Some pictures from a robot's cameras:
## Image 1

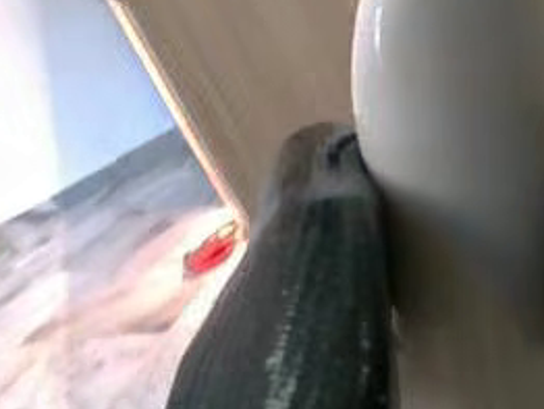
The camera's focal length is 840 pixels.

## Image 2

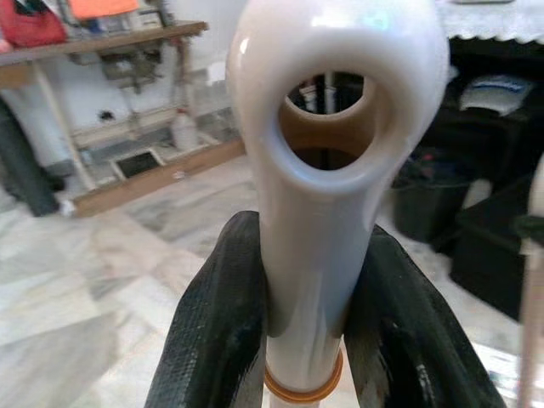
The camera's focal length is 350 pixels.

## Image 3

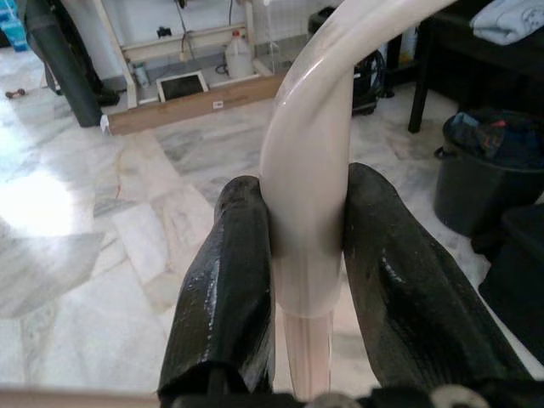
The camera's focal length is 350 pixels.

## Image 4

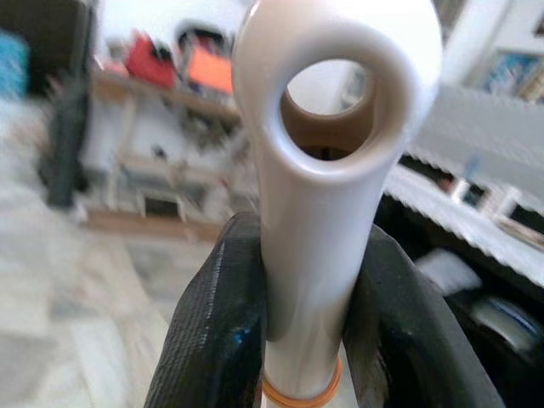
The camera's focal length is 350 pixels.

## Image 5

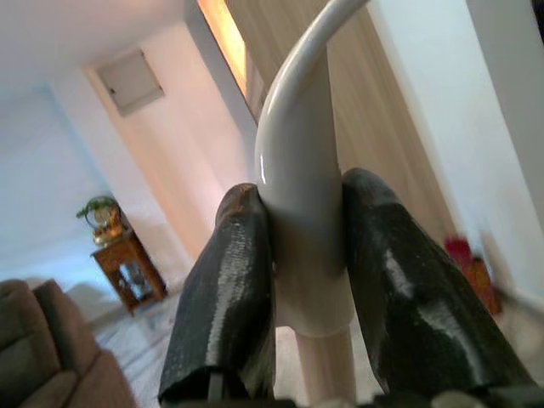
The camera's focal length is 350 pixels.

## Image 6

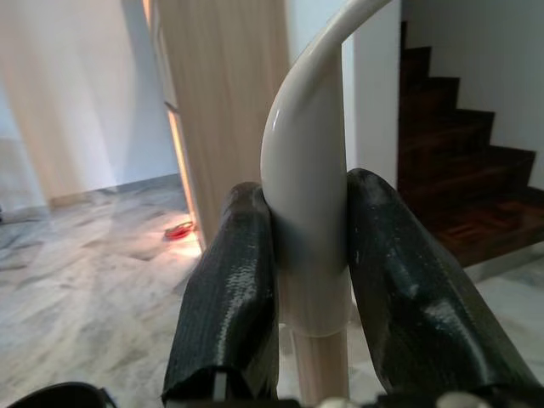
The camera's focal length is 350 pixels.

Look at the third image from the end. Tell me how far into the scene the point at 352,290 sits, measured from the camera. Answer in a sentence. It's roughly 0.074 meters from the lens.
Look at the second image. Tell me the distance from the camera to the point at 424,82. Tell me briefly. Close to 0.067 meters.
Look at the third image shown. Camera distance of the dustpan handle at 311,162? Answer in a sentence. The depth is 0.075 meters.
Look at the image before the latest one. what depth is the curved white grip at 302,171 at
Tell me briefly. About 0.077 meters from the camera.
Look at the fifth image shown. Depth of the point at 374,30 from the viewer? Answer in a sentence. It's roughly 1.218 meters from the lens.
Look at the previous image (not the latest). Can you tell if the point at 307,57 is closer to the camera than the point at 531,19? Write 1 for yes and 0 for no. 1
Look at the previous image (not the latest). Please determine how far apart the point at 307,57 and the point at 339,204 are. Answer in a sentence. They're about 0.035 meters apart.
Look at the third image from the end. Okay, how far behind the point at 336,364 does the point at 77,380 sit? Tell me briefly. Around 0.867 meters deeper.
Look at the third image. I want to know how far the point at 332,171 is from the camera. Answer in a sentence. I'd estimate 0.077 meters.
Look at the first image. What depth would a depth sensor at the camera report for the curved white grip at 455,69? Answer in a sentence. The camera is 0.071 meters from the curved white grip at 455,69.
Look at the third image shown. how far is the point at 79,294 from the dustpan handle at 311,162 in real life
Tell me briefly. About 1.070 meters.
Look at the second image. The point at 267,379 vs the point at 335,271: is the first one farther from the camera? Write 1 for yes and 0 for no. 1
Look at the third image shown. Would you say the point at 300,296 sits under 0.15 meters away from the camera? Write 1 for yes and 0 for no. 1
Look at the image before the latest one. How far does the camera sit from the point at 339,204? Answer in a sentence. Its depth is about 0.084 meters.
